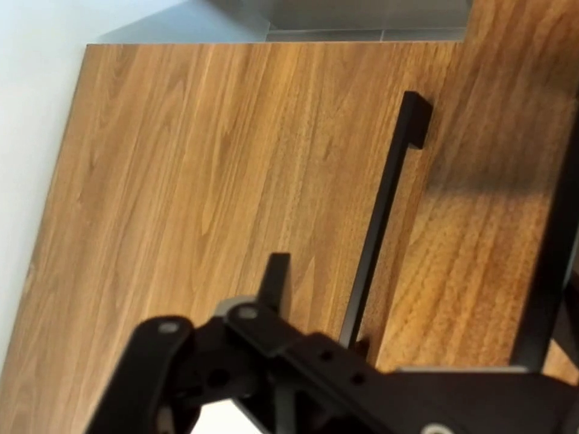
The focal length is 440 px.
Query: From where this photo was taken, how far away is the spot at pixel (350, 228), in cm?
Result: 35.1 cm
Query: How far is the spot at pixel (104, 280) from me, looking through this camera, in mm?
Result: 552 mm
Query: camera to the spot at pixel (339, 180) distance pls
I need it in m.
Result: 0.364 m
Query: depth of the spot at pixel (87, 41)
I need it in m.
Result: 0.677 m
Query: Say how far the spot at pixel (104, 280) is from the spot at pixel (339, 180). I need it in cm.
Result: 34.1 cm
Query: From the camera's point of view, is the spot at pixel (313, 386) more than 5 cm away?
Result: Yes
